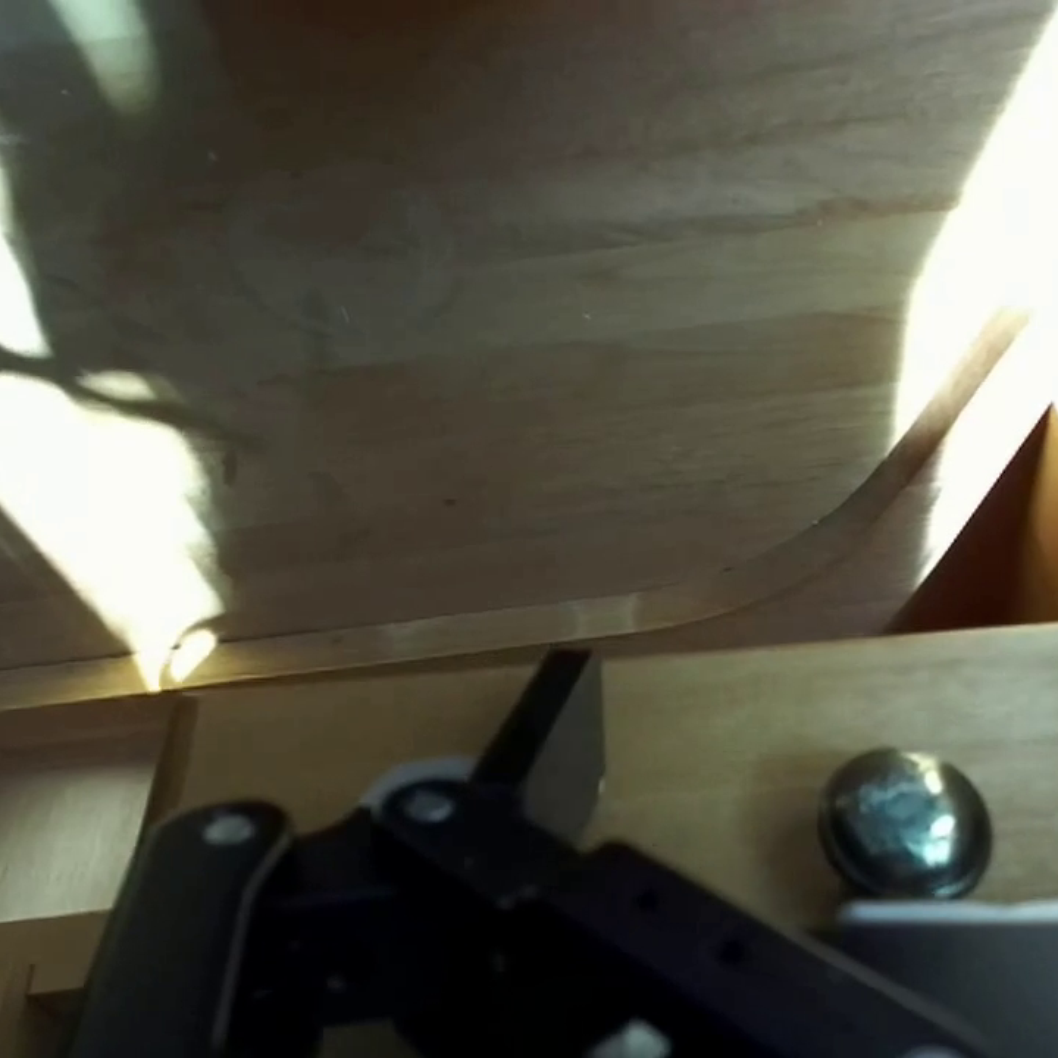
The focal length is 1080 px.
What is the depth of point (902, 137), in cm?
26.9
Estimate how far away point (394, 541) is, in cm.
37.2
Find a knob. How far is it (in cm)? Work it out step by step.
Position in the image: (907, 826)
Edges: (817, 822), (991, 825)
Apparent size = sqrt((991 - 817)^2 + (825 - 822)^2) = 174 px
True size: about 2.1 cm
Depth = focal length * true size / apparent size = 1080 * 2.1 / 174 = 13.0 cm
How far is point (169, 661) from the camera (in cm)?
40.6
